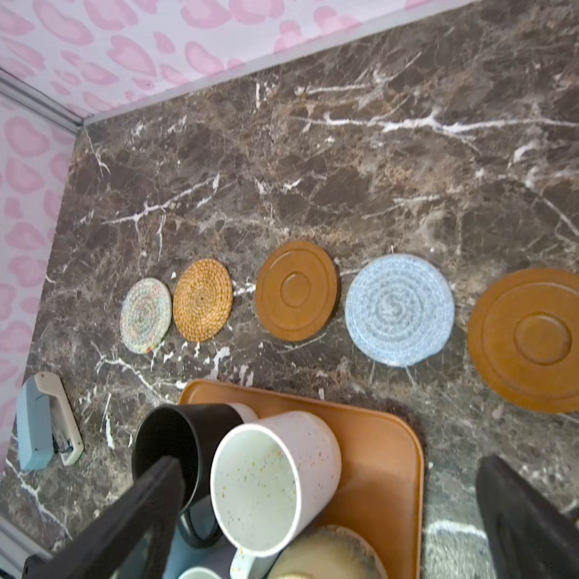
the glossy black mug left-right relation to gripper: Left
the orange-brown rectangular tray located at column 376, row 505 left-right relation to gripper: Right
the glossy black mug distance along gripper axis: 179 mm
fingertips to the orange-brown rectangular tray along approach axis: 127 mm
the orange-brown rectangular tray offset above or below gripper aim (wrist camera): Down: 217 mm
